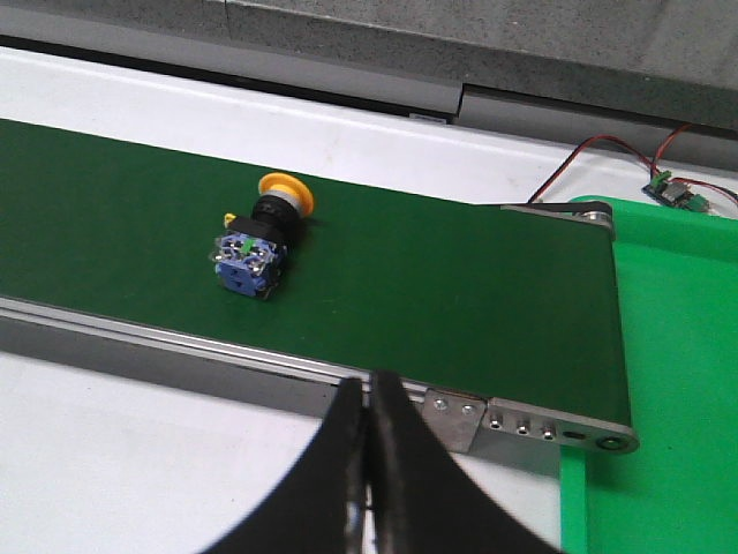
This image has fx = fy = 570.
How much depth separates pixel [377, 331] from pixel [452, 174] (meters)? 0.198m.
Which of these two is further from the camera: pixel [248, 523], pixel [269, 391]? Pixel [269, 391].
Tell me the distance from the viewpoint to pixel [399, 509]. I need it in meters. 0.069m.
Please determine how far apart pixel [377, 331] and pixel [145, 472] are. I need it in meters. 0.159m.
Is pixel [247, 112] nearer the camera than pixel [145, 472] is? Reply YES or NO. NO.
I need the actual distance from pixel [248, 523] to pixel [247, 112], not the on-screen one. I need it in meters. 0.544m.
